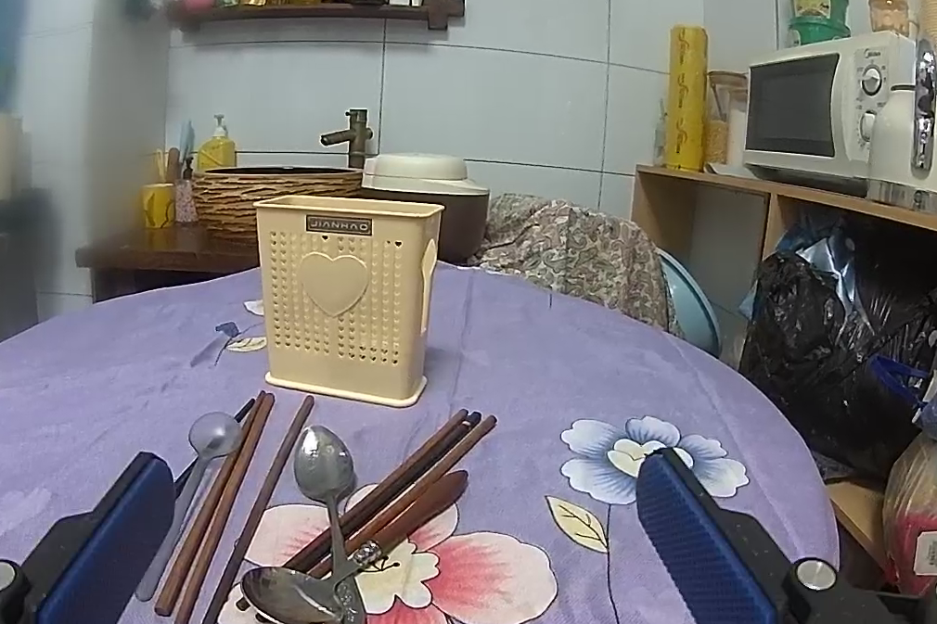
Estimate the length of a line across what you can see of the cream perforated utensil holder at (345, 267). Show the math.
Real size ≈ 13.5 cm
Opposite edges: (263, 292), (429, 306)
Size in the image = √((429 - 263)² + (306 - 292)²) = 167 px
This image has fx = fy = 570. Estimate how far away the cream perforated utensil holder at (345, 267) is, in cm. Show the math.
Distance from the camera = focal length × real size / size in the image = 570 × 13.5 / 167 = 46.1 cm
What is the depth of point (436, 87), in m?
1.397
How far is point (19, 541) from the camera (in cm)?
24.1
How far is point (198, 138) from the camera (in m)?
1.429
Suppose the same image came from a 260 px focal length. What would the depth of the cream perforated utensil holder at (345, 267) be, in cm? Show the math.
Distance from the camera = focal length × real size / size in the image = 260 × 13.5 / 167 = 21.0 cm
